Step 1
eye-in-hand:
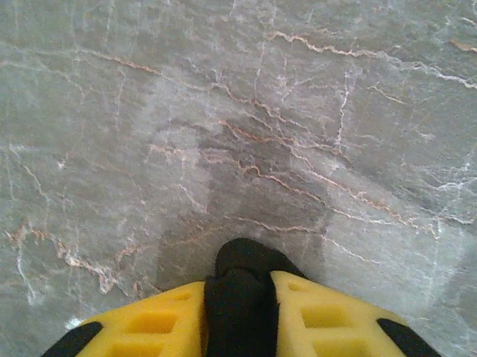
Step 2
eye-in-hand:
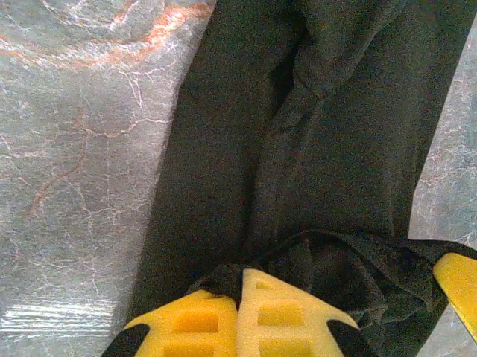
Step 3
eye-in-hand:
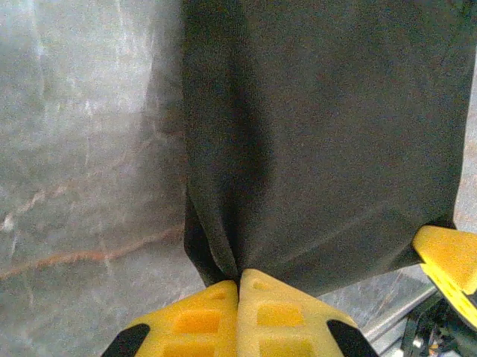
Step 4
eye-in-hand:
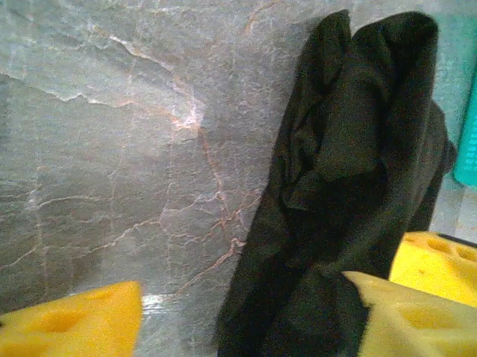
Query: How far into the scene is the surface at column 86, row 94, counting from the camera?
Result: 9 cm.
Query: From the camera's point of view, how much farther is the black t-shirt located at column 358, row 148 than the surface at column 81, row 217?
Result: 3 cm.
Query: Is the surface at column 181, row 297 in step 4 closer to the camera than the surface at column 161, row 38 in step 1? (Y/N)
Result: N.
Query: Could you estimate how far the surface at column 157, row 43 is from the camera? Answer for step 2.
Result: 12 cm.
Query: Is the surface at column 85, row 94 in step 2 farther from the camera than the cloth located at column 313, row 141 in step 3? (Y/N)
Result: N.
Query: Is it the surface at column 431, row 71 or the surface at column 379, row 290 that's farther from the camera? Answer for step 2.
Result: The surface at column 431, row 71.
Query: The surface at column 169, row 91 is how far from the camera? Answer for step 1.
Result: 9 cm.
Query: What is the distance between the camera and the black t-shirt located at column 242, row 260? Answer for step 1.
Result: 9 cm.
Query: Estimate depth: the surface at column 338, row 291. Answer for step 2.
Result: 14 cm.
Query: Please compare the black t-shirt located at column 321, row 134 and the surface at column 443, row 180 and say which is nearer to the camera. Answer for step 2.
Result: The black t-shirt located at column 321, row 134.
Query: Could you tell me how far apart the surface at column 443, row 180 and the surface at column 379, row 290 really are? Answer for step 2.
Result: 14 cm.
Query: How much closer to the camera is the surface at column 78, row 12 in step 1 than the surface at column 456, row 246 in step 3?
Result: 7 cm.
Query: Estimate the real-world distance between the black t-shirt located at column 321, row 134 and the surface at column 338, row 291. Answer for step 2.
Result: 8 cm.
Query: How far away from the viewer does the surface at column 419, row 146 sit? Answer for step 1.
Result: 9 cm.
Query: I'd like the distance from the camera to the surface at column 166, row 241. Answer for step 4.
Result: 12 cm.
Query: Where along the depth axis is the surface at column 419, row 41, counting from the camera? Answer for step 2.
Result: 18 cm.
